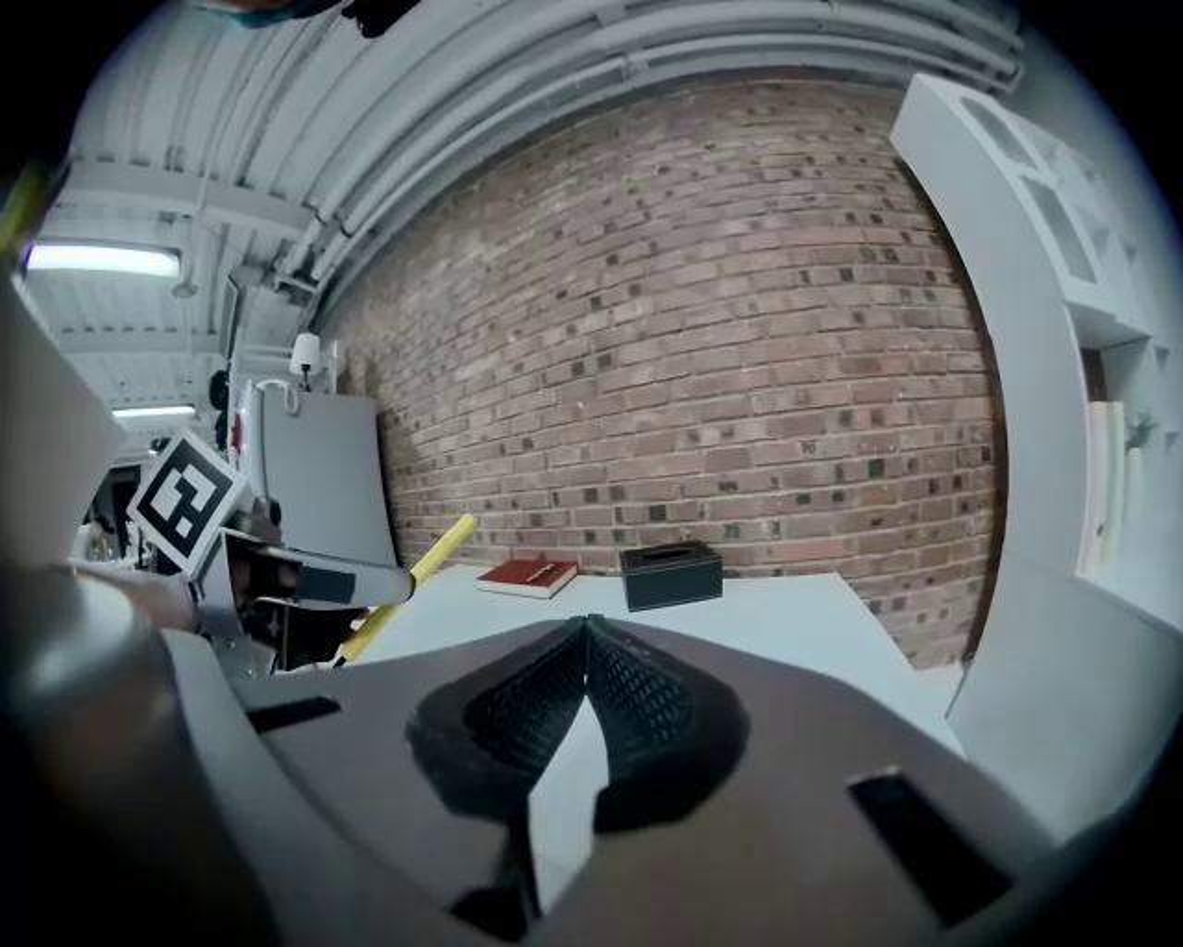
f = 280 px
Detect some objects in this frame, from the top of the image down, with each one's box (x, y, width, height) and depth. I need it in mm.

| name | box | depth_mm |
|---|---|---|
| yellow tube | [340, 514, 135, 148] | 148 |
| black box | [619, 540, 104, 72] | 523 |
| red book | [475, 559, 102, 40] | 703 |

